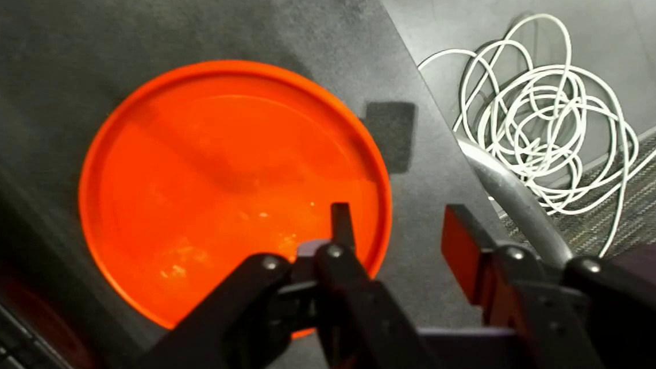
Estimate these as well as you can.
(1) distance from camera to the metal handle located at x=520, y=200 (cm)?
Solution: 32.7
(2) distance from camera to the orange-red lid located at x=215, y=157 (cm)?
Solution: 20.9
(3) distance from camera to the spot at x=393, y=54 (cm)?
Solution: 19.8
